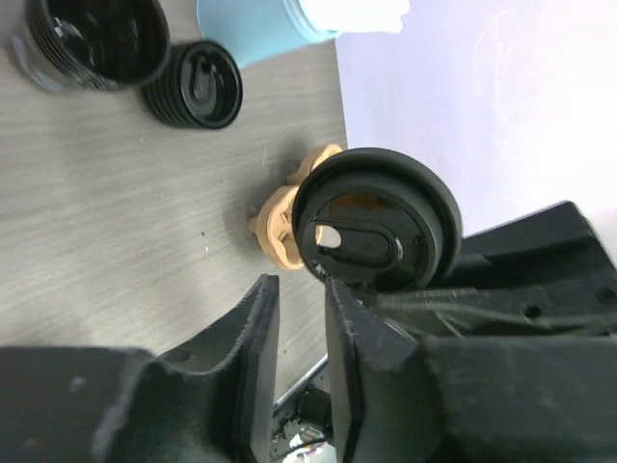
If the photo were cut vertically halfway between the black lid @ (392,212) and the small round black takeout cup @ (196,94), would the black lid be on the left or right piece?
Right
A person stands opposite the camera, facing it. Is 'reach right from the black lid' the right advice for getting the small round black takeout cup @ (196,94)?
Yes
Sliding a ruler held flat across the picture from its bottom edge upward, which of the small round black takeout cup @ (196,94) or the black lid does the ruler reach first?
The black lid
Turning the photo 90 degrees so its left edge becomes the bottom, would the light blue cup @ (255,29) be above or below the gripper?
Below
